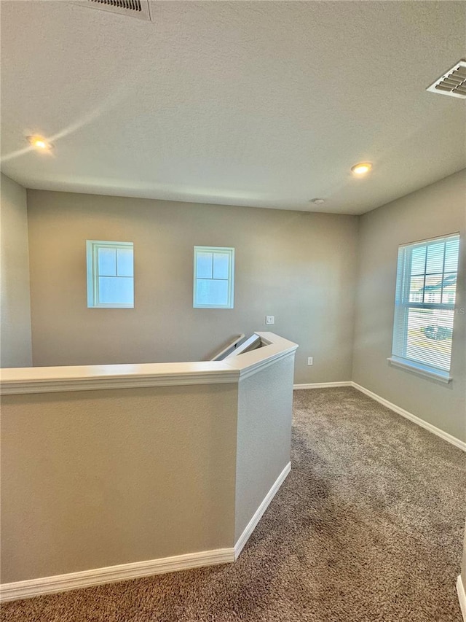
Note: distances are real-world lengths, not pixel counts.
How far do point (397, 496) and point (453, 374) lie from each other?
136cm

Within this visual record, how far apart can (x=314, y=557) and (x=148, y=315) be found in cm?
285

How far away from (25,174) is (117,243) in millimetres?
1064

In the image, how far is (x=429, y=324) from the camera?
2729mm

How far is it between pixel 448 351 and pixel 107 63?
3.49 metres

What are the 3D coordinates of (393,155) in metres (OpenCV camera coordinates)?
(1.35, -1.30, 2.10)

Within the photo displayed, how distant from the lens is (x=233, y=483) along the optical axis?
1.28m

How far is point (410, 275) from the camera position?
2.99 metres

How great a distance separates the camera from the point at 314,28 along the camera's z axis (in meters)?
1.11

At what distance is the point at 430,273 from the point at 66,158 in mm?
3793

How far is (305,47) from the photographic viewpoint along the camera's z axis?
119 cm

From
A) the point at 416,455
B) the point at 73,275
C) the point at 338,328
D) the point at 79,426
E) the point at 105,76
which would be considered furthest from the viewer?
the point at 338,328

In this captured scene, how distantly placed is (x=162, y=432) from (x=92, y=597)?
0.81m

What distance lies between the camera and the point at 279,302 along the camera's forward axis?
12.1 ft

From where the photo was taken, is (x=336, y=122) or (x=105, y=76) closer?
(x=105, y=76)

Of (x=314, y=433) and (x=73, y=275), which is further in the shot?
(x=73, y=275)

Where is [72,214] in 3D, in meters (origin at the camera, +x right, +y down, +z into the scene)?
(-1.99, -1.19, 3.11)

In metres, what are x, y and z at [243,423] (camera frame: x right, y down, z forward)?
(0.05, 0.58, 1.30)

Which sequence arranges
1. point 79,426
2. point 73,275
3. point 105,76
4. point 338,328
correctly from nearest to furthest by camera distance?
point 79,426 → point 105,76 → point 73,275 → point 338,328

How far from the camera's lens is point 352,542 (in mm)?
1423

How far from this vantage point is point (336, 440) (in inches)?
95.8

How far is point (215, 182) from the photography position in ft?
8.89
